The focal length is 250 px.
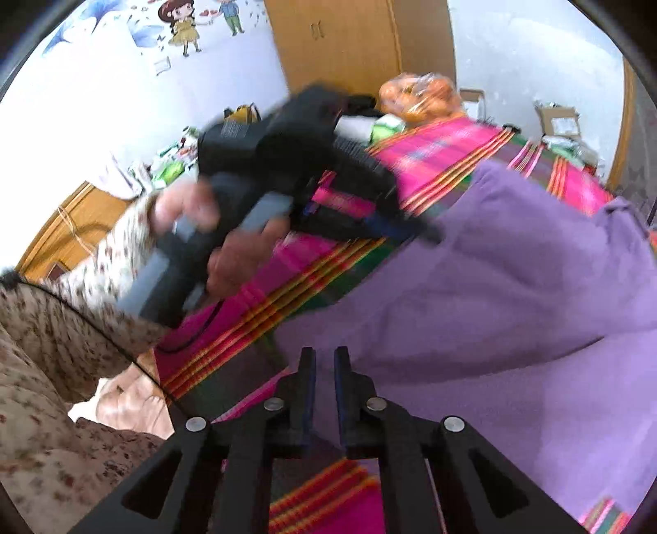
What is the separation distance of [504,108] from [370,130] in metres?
0.926

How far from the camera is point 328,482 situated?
11.8cm

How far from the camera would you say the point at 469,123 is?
1.363 feet

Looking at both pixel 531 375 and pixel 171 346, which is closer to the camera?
pixel 531 375

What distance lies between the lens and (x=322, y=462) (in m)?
0.127

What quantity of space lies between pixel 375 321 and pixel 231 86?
1.536 metres

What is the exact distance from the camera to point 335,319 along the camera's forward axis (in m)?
0.186

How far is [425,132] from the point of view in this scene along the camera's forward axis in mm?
391

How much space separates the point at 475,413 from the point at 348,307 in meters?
0.120

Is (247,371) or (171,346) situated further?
(171,346)

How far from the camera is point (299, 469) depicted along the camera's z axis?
12.8 centimetres

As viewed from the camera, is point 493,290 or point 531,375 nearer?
point 531,375

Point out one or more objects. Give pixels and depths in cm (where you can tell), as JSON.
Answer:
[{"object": "wardrobe", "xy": [345, 41]}, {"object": "garment", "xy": [492, 308], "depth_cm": 15.6}, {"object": "orange bag", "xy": [418, 95], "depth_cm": 56.7}]

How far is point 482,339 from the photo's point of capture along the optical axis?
0.476 ft

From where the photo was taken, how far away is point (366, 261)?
8.60 inches

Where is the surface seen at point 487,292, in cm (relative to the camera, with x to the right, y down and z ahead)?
(12.4, 0.3, 16.5)

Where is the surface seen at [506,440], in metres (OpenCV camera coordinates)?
(0.110, 0.092, 0.102)

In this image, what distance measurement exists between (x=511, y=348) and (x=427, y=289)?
0.079 m
